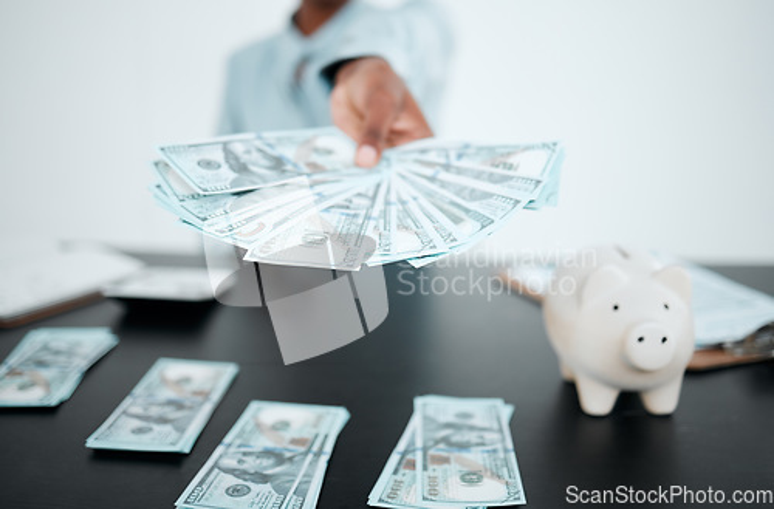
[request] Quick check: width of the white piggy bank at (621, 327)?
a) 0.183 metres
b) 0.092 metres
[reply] b) 0.092 metres
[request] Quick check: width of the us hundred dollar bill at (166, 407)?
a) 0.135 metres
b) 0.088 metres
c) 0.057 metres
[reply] c) 0.057 metres
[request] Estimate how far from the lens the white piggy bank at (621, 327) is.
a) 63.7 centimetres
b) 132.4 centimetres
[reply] a) 63.7 centimetres
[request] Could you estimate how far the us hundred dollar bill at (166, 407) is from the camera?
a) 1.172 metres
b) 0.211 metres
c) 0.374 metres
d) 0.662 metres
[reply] d) 0.662 metres
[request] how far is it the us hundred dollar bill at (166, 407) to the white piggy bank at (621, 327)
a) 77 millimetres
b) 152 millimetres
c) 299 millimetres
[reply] c) 299 millimetres
